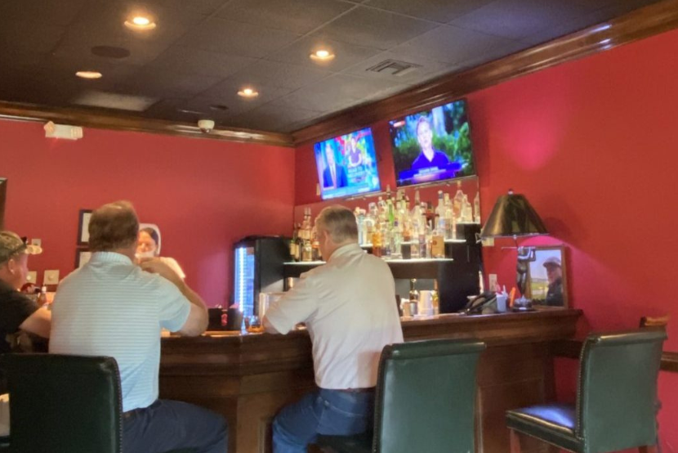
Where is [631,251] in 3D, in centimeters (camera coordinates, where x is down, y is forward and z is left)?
(16, 366, -173)

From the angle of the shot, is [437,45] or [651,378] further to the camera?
[437,45]

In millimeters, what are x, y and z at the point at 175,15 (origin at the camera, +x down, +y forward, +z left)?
(-1175, 3699, 934)

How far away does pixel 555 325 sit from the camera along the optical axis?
3.78 m

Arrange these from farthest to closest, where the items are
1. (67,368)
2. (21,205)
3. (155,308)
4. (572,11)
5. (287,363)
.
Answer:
(21,205)
(572,11)
(287,363)
(155,308)
(67,368)

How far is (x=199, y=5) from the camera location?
11.7 feet

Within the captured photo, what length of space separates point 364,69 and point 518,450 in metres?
2.88

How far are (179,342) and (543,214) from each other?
2681mm

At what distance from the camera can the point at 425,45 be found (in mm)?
4161

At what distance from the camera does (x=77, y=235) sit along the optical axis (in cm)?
561

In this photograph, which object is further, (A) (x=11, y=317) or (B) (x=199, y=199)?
(B) (x=199, y=199)

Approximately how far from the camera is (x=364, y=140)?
18.3 ft

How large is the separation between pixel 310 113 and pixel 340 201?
0.85 metres

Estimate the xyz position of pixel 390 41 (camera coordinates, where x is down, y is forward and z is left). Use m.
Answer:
(-1.14, 4.08, -0.32)

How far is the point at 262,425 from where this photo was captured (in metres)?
2.65

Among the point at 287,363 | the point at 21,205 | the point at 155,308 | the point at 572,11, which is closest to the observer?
the point at 155,308

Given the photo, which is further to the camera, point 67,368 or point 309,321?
point 309,321

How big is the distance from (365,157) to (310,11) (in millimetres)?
2066

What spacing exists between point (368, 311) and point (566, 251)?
204 cm

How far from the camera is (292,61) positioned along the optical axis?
4.46 meters

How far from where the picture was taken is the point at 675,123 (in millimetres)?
3515

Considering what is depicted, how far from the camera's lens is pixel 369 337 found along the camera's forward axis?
96.8 inches

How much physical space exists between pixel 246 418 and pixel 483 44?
9.37 ft
